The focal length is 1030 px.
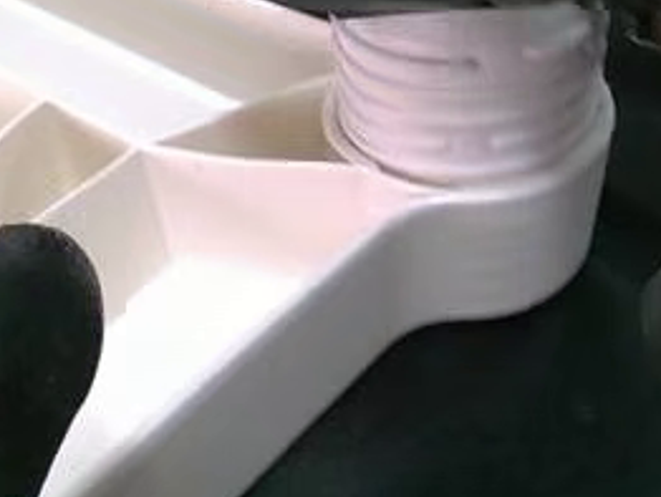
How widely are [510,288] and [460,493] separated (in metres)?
0.04

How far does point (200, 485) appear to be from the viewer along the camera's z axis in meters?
0.17

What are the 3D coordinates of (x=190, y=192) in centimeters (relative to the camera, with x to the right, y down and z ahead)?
(-2.7, -1.1, 19.6)

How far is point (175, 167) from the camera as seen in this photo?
0.630ft

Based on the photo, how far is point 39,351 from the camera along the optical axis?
0.272 feet

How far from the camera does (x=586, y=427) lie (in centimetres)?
19.3

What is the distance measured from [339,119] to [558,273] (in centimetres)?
5.1

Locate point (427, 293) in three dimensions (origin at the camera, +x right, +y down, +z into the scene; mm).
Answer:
(18, 8, 193)

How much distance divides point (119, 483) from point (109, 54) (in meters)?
0.15

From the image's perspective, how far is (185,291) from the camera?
202 millimetres

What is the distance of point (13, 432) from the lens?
3.05 inches

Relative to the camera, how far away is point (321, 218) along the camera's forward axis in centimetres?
19.0

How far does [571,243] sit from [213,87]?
0.10 m

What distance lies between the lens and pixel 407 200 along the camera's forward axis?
0.18 meters

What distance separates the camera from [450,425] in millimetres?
195

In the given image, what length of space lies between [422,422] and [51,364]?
0.395ft

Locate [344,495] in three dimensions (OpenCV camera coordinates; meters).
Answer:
(0.002, 0.045, 0.187)

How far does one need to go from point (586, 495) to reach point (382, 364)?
4.5 cm
